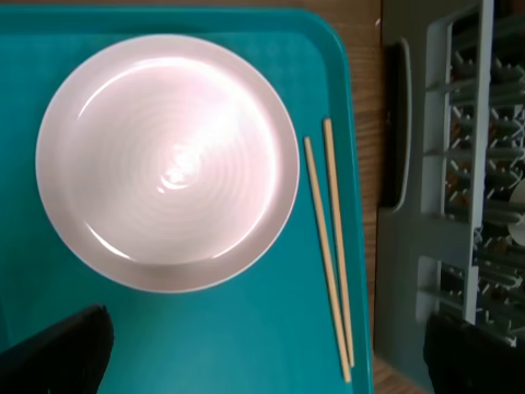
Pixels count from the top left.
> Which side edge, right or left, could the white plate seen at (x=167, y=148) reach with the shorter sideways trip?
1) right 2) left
2
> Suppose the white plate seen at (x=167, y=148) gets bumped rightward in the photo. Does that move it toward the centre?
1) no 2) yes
2
